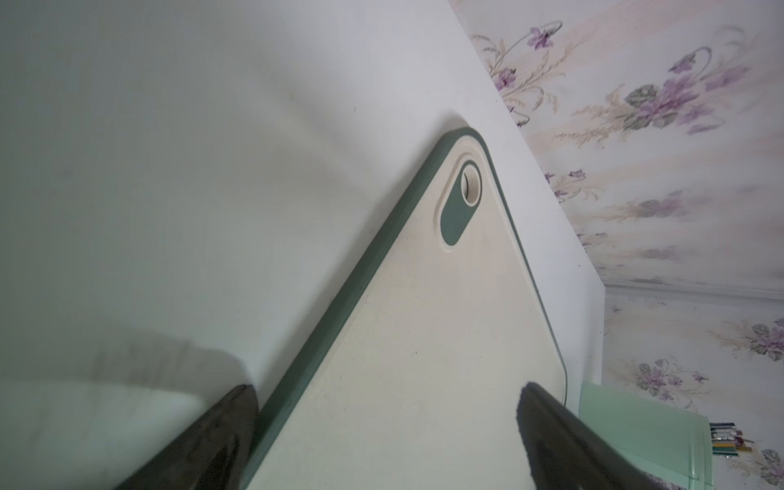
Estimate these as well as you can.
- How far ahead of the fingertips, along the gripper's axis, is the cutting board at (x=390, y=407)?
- That'd be 2.9 centimetres.
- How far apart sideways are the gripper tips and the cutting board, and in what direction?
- 0.1 centimetres right.
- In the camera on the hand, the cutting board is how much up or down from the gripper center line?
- It's 5.0 centimetres down.
